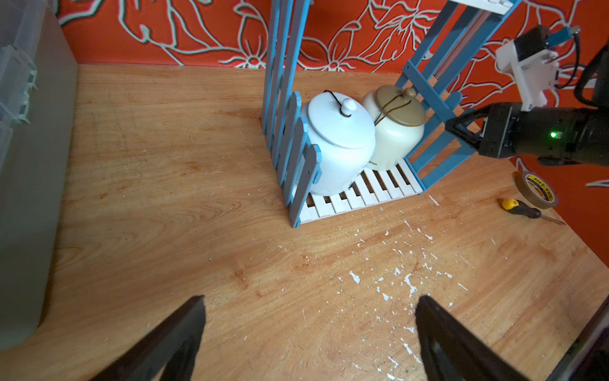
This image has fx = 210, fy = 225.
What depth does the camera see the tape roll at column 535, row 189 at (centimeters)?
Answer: About 57.5 cm from the camera.
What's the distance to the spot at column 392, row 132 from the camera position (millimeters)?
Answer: 357 mm.
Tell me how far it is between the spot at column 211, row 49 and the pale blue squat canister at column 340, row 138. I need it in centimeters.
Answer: Close to 38.4 cm.
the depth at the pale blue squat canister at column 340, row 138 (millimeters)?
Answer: The camera is 268 mm from the pale blue squat canister at column 340, row 138.
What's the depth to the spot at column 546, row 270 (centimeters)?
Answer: 43.5 cm from the camera.
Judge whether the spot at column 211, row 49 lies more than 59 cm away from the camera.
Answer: Nope.
